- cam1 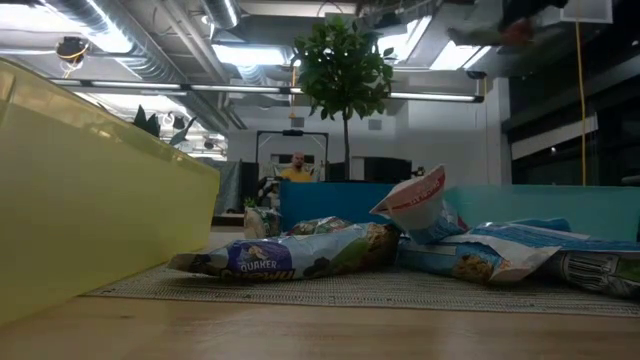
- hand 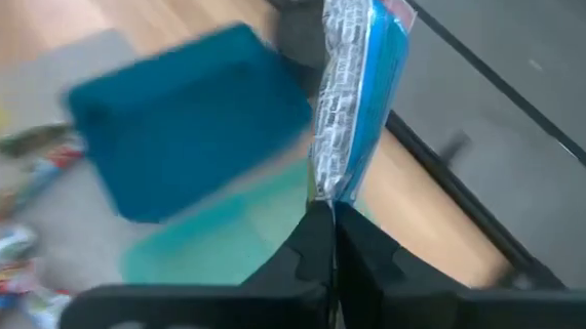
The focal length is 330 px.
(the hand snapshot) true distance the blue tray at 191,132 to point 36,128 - 7 inches
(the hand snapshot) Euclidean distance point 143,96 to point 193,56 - 4 inches
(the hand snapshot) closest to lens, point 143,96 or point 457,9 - point 143,96
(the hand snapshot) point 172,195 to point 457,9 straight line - 86 inches
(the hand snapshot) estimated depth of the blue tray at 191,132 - 18 inches
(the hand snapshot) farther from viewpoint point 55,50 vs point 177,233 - point 55,50
